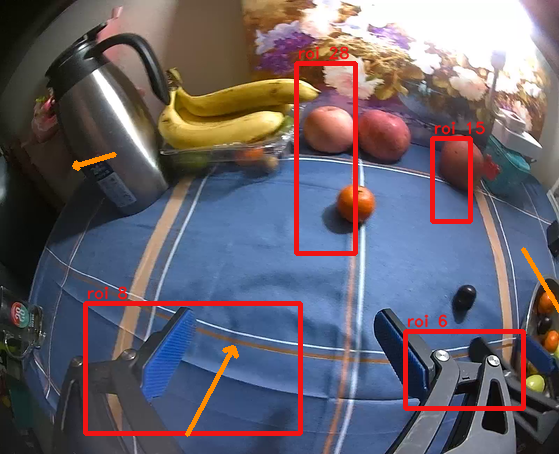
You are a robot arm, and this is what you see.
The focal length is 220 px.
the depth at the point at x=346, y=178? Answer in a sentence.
It's roughly 24.6 centimeters from the lens.
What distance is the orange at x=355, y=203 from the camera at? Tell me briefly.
Roughly 19.8 centimeters from the viewpoint.
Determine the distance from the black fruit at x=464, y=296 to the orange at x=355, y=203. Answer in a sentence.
It's about 14.8 centimeters.
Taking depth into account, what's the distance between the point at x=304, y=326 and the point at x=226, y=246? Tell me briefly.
Roughly 11.1 centimeters in a straight line.
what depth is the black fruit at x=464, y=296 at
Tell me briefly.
14.8 centimeters, roughly.
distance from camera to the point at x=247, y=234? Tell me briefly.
Approximately 22.0 centimeters.
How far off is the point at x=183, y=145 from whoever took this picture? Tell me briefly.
About 22.6 centimeters from the camera.
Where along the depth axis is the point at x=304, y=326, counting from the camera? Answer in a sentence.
I'd estimate 17.2 centimeters.
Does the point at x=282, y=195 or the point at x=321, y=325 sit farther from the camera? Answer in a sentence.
I think the point at x=282, y=195.
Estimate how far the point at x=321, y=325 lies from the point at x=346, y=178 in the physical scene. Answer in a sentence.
It comes to 17.3 centimeters.
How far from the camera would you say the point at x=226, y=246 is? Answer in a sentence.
The point at x=226, y=246 sits about 21.6 centimeters away.
